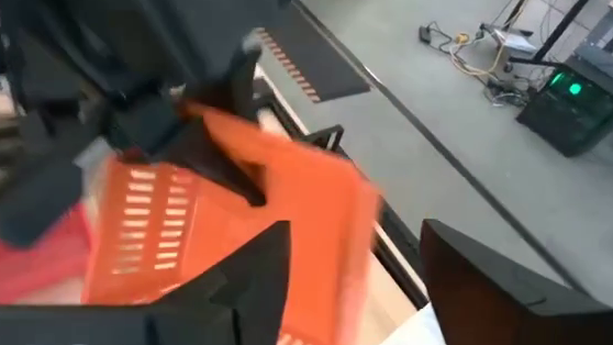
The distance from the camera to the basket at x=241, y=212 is 22.9cm.
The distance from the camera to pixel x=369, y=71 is 259.9cm.
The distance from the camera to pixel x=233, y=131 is 16.8cm.
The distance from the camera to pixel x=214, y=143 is 17.5cm.
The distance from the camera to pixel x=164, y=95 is 15.8cm.
